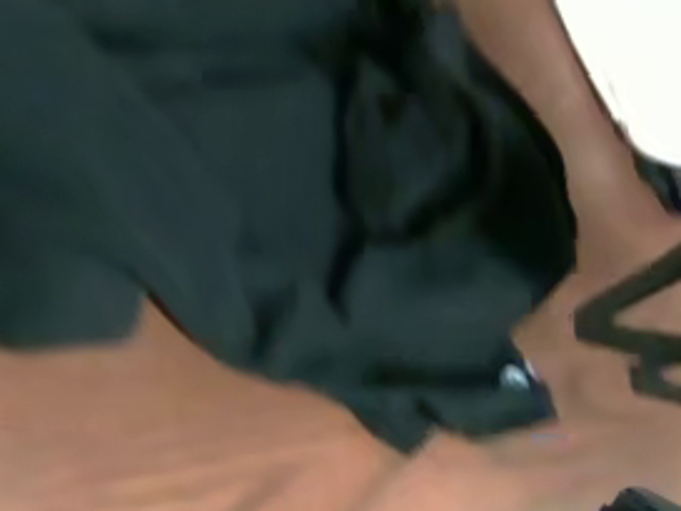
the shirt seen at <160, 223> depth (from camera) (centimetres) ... 31.0
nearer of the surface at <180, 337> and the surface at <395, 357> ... surface at <180, 337>
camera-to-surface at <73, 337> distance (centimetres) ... 29.8
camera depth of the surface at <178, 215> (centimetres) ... 32.2
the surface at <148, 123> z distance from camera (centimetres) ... 31.2
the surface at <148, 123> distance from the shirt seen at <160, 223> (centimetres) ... 4.0
